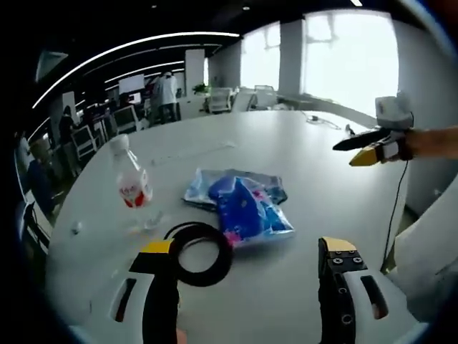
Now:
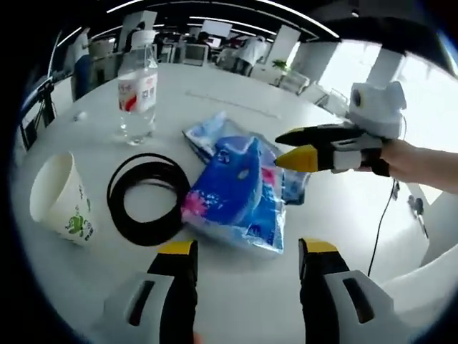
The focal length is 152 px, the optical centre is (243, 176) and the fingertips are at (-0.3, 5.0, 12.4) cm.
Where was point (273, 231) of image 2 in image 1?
[282, 223]
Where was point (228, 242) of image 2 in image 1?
[264, 242]
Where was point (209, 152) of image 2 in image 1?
[211, 202]
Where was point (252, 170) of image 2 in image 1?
[247, 197]
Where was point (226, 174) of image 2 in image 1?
[233, 209]
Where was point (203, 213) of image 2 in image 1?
[240, 238]
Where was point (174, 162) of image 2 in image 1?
[195, 222]
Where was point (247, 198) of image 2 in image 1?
[257, 214]
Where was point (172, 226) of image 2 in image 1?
[227, 259]
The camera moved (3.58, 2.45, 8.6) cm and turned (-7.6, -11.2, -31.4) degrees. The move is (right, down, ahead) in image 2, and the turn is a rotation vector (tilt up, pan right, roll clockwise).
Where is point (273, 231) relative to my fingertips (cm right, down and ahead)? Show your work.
In image 1: (282, 223)
Lens distortion: too large to triangulate
Estimated depth ≈ 15.0 cm
Right of the camera ≈ 3.2 cm
Down from the camera ≈ 5.8 cm
From the fingertips = (right, down, depth) − fingertips = (3.2, 5.8, 15.0) − (-0.3, 5.0, 12.4) = (3.5, 0.8, 2.6) cm
Is that point where the fingertips would close? no
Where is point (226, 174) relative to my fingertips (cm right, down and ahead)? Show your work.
In image 1: (233, 209)
Lens distortion: small
Without the rotation = (233, 209) rotated by (7.6, 11.2, 31.4) degrees = (251, 187)
Disparity in x = 251 − 226 = 25 px
Pixels from centre = 251 − 243 = 8 px
Depth = (focal length × move right − pixels from centre × move ahead) ÷ disparity = (152 × 3.58 − 8 × 8.6) ÷ 25 = (544.16 − 68.8) ÷ 25 = 475.36 ÷ 25 = 19.0 cm
Right of the camera = (x − centre x) × depth ÷ focal length = (226 − 243) × 19.0 ÷ 152 = -2.1 cm
Down from the camera = (y − centre y) × depth ÷ focal length = (174 − 176) × 19.0 ÷ 152 = -0.2 cm
From the fingertips = (right, down, depth) − fingertips = (-2.1, -0.2, 19.0) − (-0.3, 5.0, 12.4) = (-1.8, -5.2, 6.6) cm
Is that point where the fingertips would close? no
